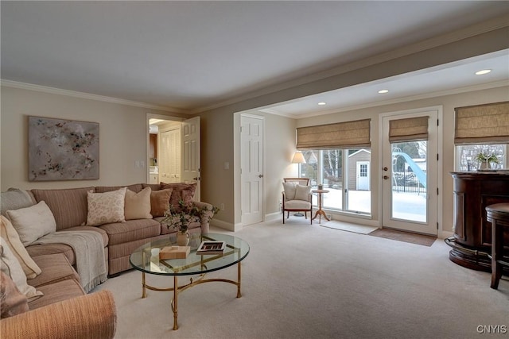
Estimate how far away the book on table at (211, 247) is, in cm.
223.2
